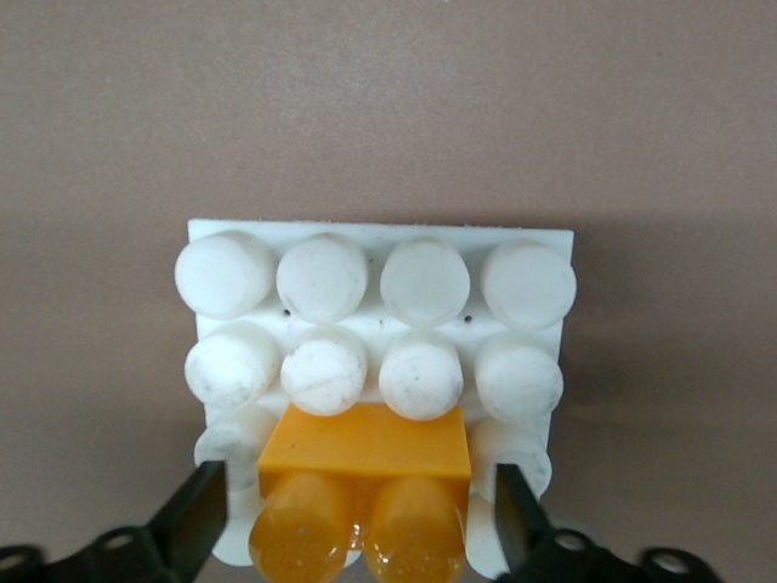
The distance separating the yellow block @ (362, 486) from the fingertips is 28 mm.
